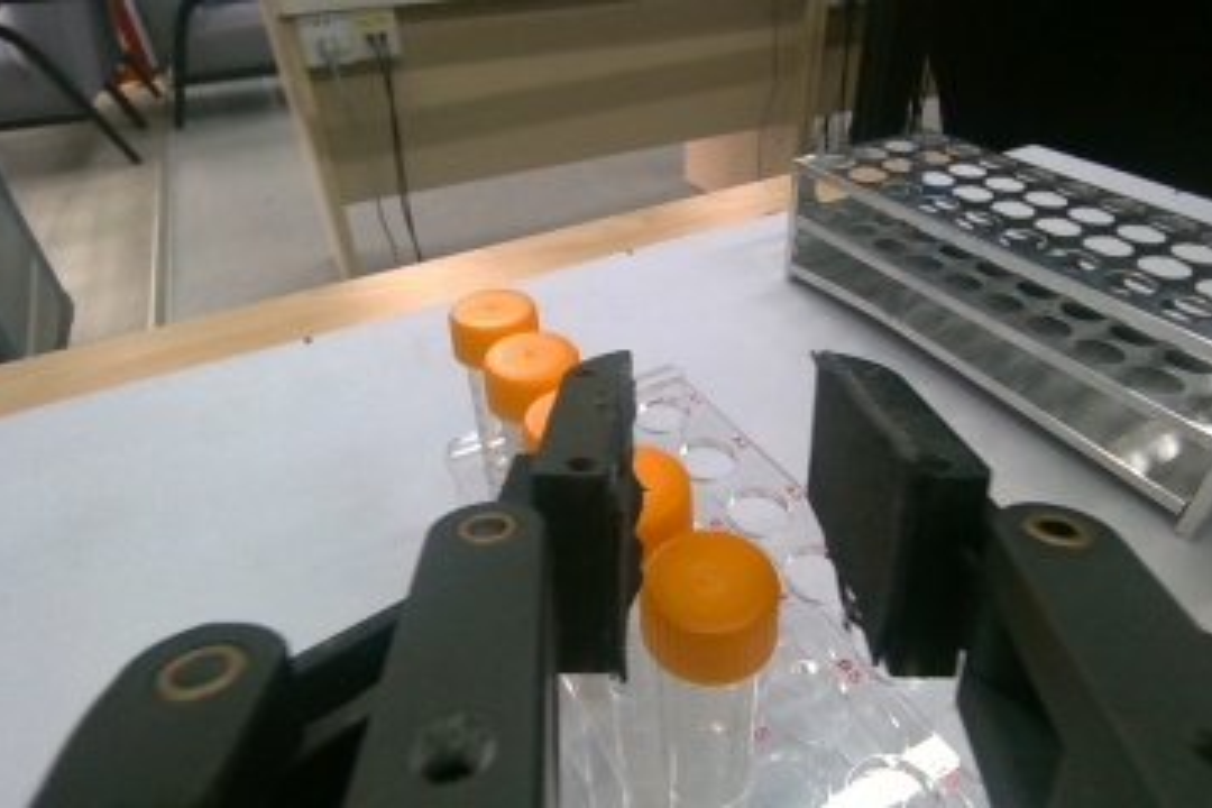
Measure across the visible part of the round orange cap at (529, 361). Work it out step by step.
Physical span: about 2.1 cm
Edges: (488, 404), (557, 334)
Apparent span = sqrt((557 - 488)^2 + (404 - 334)^2) = 98 px
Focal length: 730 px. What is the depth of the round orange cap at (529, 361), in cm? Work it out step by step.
Distance from the camera = focal length * physical span / apparent span = 730 * 2.1 / 98 = 15.6 cm
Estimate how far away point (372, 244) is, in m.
1.60
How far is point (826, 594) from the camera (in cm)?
16.9
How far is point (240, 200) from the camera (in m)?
2.48
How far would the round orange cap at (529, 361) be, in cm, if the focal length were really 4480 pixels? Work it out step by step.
Distance from the camera = focal length * physical span / apparent span = 4480 * 2.1 / 98 = 96.0 cm
